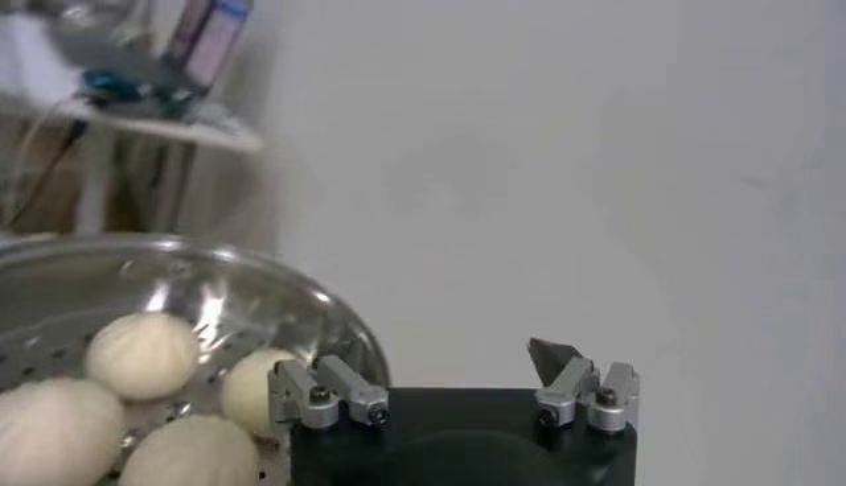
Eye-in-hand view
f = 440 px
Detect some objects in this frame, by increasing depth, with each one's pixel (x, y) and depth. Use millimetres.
1. white steamed bun: [140, 357]; 312 mm
2. white steamed bun: [243, 392]; 327 mm

